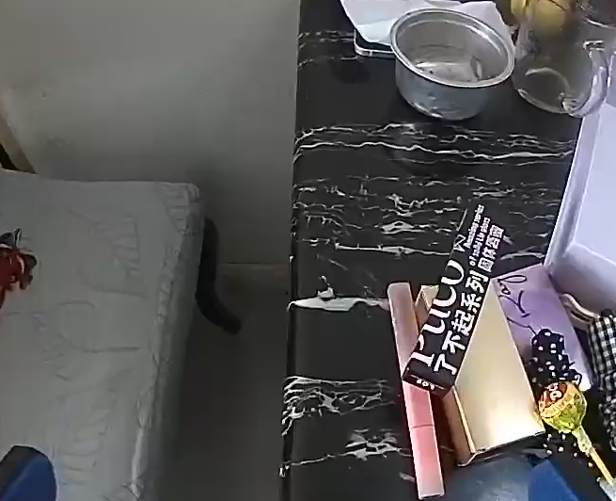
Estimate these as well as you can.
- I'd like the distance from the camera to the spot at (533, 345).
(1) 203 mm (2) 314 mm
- 2
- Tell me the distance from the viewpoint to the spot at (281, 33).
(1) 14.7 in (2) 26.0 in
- 2
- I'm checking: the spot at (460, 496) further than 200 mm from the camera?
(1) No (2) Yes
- 2
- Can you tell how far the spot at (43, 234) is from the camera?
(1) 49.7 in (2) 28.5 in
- 2
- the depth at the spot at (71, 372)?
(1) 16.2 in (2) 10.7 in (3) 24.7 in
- 3
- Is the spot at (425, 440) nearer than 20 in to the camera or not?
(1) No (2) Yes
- 2
